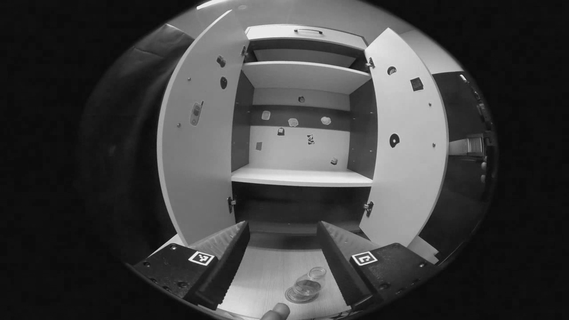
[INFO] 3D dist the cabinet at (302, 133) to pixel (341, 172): 26.7 cm
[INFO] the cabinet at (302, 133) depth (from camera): 64.6 cm
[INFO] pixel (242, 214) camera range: 49.7 cm
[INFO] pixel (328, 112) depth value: 62.9 cm
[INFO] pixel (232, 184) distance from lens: 42.1 cm
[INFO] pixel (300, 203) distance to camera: 63.2 cm
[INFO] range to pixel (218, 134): 30.3 cm
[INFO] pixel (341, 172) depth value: 56.6 cm
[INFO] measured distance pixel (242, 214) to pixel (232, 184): 16.7 cm
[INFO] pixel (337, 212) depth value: 53.4 cm
